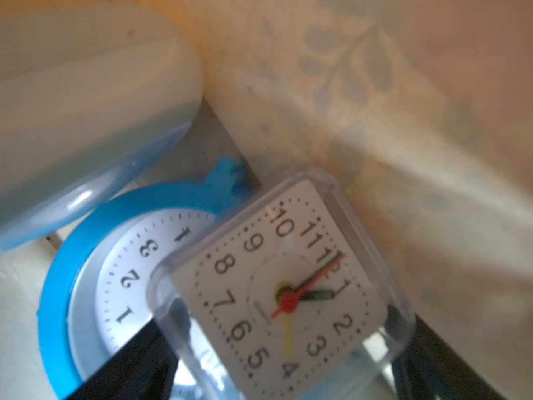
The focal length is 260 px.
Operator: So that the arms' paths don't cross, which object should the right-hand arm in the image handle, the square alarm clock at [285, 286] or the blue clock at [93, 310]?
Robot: the square alarm clock
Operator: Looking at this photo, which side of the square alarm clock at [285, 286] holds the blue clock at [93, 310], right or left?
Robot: left
